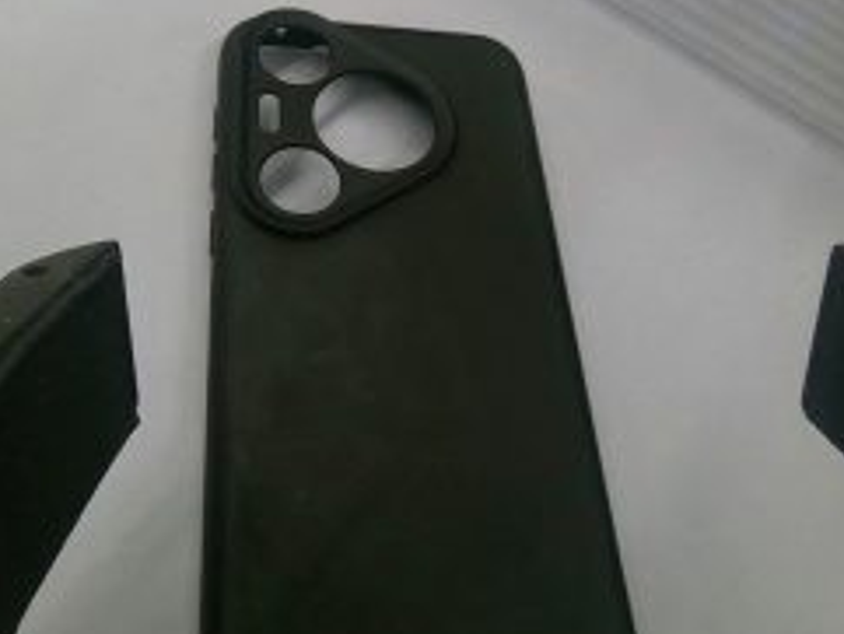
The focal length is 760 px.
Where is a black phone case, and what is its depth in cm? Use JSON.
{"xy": [411, 558], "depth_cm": 13.6}
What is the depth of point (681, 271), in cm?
18.9
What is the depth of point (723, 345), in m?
0.18
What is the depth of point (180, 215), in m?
0.17
